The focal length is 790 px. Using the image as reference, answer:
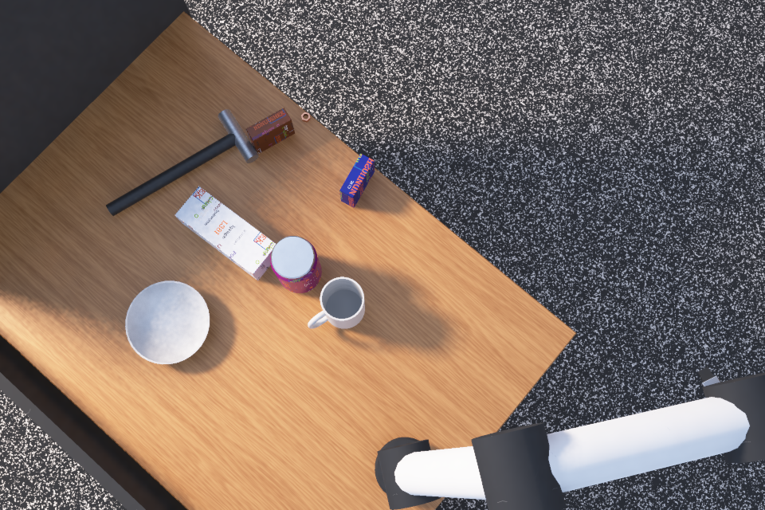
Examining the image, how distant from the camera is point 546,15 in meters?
2.501

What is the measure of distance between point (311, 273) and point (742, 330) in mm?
1516

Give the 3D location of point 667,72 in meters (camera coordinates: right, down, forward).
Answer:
(0.893, -0.571, 2.463)

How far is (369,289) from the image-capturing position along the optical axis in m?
1.463

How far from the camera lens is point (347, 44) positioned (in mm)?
2474

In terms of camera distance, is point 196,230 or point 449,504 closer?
point 196,230

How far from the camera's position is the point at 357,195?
146.1 cm

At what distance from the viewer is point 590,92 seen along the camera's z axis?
2.446 m

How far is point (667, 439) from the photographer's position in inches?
33.58

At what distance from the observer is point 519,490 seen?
2.639 feet

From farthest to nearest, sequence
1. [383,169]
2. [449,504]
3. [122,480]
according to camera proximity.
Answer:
[383,169] → [449,504] → [122,480]

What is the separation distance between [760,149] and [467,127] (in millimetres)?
902

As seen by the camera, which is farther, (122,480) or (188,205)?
(188,205)

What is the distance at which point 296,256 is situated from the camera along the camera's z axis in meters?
1.334

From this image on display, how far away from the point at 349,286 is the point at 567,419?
1084 mm

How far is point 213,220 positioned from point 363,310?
1.045 feet

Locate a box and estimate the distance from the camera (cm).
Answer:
(357,180), 143.5 cm

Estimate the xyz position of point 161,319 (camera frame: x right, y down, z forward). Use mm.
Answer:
(-406, 119, 1443)
